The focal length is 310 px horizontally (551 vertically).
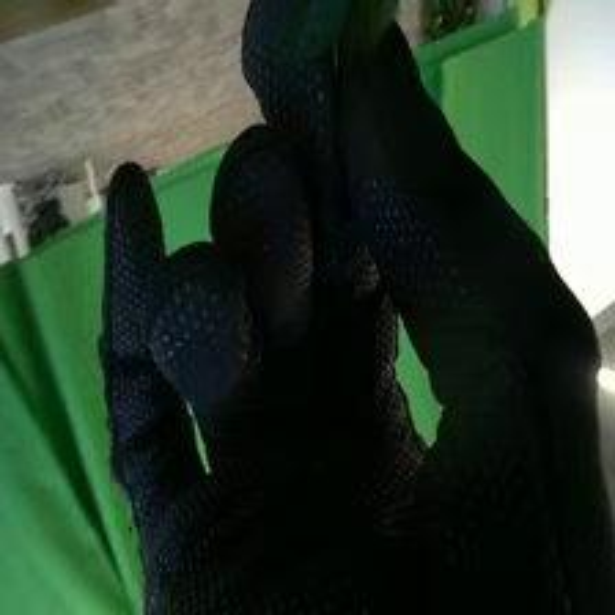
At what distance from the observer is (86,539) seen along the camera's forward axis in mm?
862

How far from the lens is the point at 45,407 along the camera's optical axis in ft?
2.559

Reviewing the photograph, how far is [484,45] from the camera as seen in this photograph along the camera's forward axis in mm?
945

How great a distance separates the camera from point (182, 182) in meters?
0.846

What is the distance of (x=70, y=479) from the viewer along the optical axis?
82.6cm

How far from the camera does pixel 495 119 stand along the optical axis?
0.993 meters

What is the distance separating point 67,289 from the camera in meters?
0.761

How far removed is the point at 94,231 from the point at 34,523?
460mm

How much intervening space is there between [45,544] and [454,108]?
1.347 m

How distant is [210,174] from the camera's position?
85.9 cm

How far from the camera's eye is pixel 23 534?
0.800 m

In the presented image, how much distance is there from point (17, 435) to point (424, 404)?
119.3 centimetres

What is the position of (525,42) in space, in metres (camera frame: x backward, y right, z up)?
(-0.992, 0.695, 0.477)

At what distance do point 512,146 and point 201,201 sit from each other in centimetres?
100.0

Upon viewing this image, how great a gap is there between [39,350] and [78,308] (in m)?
0.104

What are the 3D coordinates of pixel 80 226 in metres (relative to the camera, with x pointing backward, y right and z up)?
(-0.777, -0.579, 0.112)

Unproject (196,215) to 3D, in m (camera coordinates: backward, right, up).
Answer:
(-0.863, -0.318, 0.141)

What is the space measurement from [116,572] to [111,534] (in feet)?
0.235
